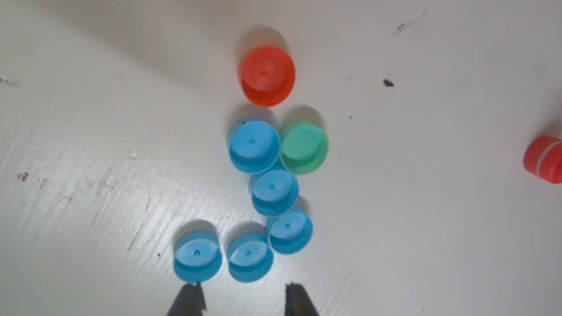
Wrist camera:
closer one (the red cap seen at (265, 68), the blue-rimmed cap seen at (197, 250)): The red cap
